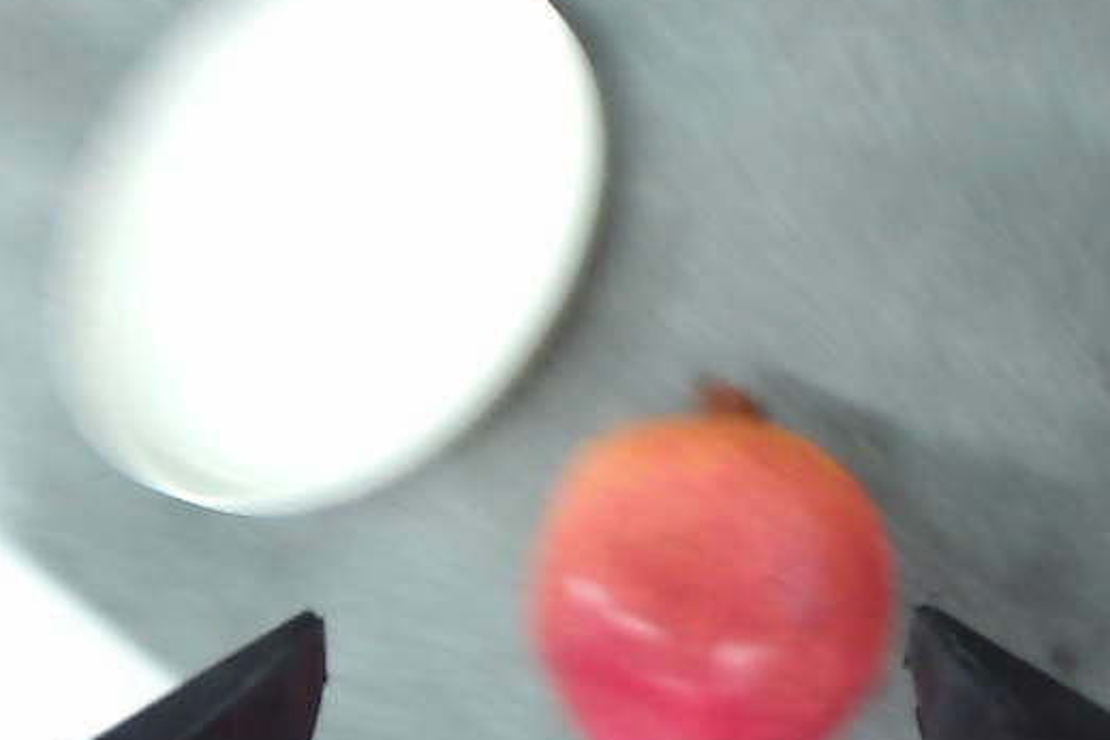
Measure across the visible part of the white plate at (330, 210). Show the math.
True size ≈ 22.6 cm
Opposite edges: (97, 452), (548, 2)
Size in the image = sqrt((548 - 97)^2 + (452 - 2)^2) = 637 px
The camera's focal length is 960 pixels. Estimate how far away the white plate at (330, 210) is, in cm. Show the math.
Distance = focal length * true size / size in the image = 960 * 22.6 / 637 = 34.1 cm
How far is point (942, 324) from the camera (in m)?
0.24
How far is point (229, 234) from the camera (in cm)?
35.6
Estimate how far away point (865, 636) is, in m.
0.18
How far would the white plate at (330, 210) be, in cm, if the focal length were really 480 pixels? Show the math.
Distance = focal length * true size / size in the image = 480 * 22.6 / 637 = 17.0 cm
